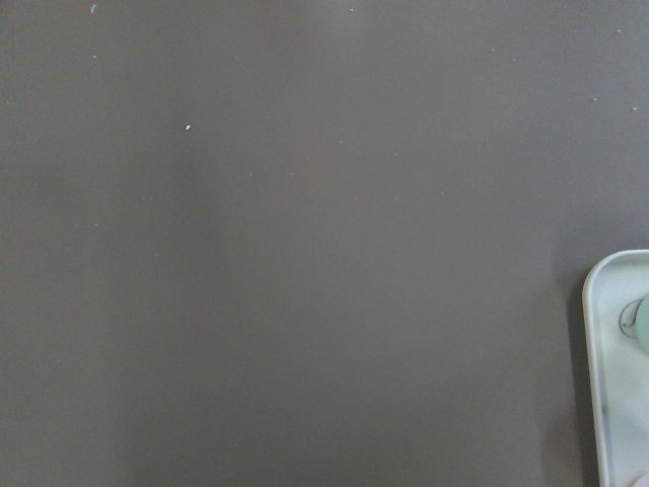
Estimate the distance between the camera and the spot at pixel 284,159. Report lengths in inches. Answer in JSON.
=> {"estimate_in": 13.4}
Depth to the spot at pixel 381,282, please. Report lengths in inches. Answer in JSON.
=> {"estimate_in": 13.2}
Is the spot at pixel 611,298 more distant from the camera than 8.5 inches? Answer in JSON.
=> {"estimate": true}
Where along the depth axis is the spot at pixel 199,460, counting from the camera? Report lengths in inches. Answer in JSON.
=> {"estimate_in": 12.6}
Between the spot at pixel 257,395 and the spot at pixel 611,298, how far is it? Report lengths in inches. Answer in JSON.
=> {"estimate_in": 10.3}
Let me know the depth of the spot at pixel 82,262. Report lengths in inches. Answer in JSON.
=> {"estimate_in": 13.0}
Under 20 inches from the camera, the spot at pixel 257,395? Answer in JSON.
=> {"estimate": true}
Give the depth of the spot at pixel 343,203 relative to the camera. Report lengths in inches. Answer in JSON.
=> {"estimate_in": 13.4}
